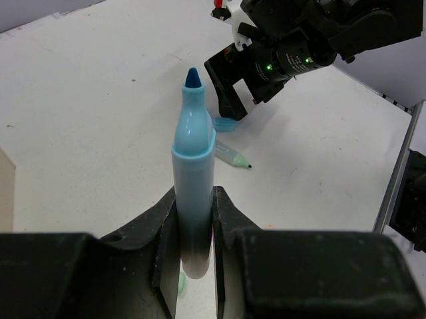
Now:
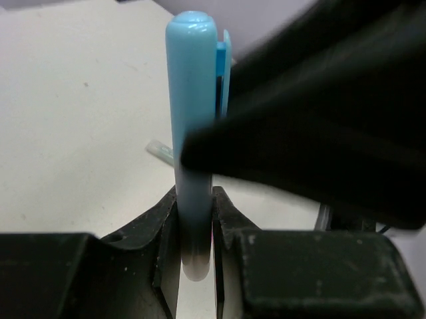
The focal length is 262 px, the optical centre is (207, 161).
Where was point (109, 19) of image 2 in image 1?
[152, 9]
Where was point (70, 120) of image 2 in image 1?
[120, 117]
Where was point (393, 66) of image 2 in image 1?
out of view
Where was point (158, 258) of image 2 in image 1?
on the gripper
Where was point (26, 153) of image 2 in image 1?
[84, 152]
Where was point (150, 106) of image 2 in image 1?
hidden
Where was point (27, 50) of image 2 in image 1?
[80, 51]
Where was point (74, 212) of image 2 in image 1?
[127, 207]
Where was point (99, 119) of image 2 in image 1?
[147, 114]
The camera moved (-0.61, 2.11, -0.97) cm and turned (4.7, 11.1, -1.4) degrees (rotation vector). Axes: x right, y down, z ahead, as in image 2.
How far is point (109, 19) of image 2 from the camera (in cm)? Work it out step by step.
Match in image 1: (152, 9)
Lens distortion: small
With the camera's turn undone = (152, 9) rotated by (-4.7, -11.1, 1.4) degrees = (103, 27)
Parallax in y = 27 − 19 = 8 px, too small to triangulate
Estimated depth ≈ 59.7 cm
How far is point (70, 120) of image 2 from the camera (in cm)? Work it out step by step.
Match in image 1: (120, 117)
Lens distortion: small
With the camera's turn undone = (120, 117) rotated by (-4.7, -11.1, 1.4) degrees = (61, 133)
Parallax in y = 133 − 120 = 13 px
Pixels from centre = 133 − 161 = -28 px
Depth = (focal length × move down − pixels from centre × move ahead) / parallax = (262 × 2.11 − (-28) × (-0.97)) / 13 = (552.82 − 27.16) / 13 = 525.66 / 13 = 40.4 cm
